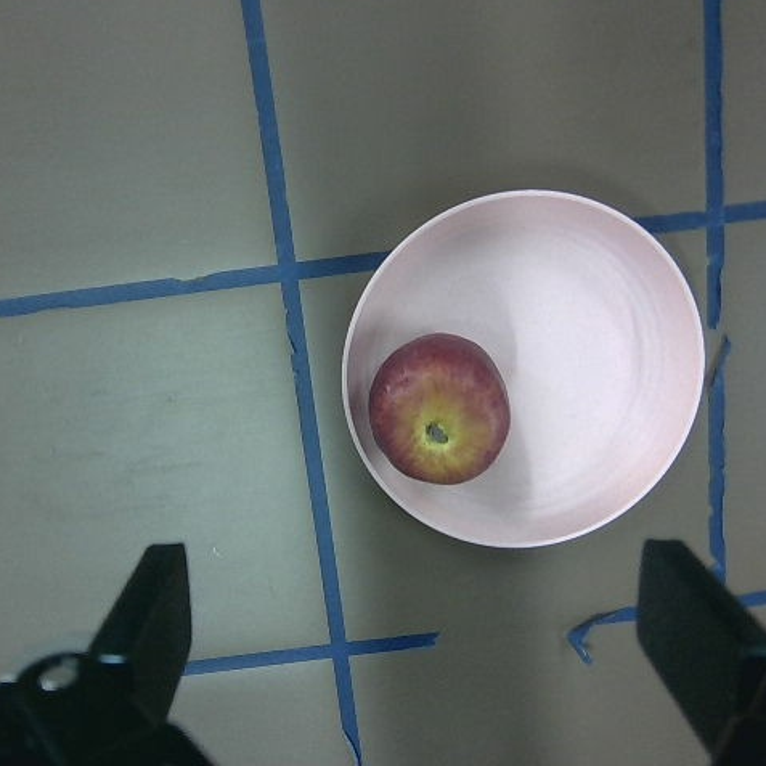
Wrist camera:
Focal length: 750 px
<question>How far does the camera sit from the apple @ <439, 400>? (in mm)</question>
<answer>Somewhere near 360 mm.</answer>
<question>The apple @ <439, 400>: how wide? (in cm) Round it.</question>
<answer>My estimate is 7 cm.</answer>
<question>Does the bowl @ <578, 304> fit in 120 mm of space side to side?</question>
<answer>nope</answer>
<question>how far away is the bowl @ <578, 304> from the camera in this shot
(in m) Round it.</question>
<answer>Estimated at 0.42 m.</answer>
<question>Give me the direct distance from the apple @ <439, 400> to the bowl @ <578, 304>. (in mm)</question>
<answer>Roughly 117 mm.</answer>
